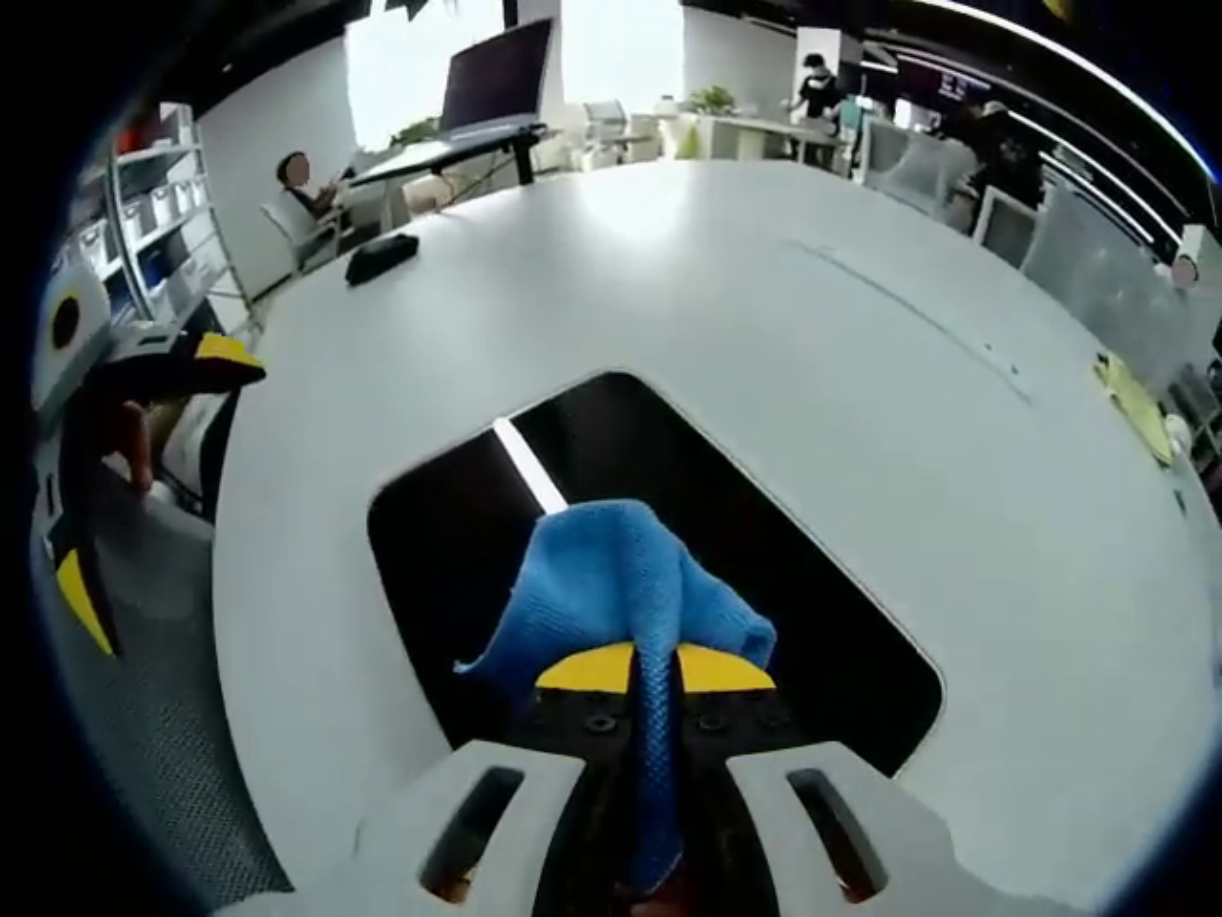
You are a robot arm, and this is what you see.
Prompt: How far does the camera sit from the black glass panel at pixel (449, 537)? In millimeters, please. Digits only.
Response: 156

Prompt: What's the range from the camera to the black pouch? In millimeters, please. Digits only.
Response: 343

